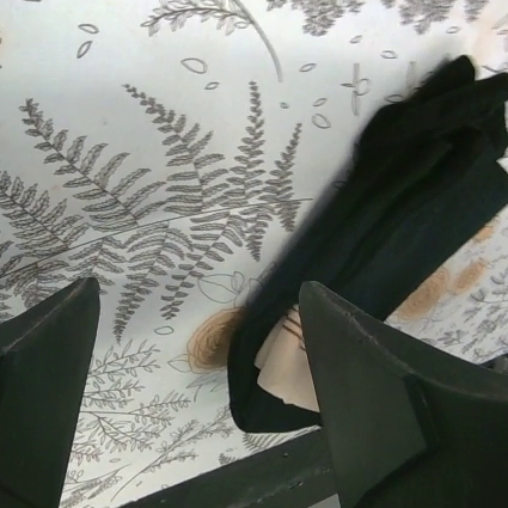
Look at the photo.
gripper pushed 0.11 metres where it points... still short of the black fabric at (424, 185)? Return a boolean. false
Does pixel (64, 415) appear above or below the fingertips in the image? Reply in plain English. Pixel (64, 415) appears below the fingertips in the image.
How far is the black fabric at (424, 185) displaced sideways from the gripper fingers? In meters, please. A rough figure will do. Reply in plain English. About 0.10 metres right, I think.
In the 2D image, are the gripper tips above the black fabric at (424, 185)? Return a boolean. False.
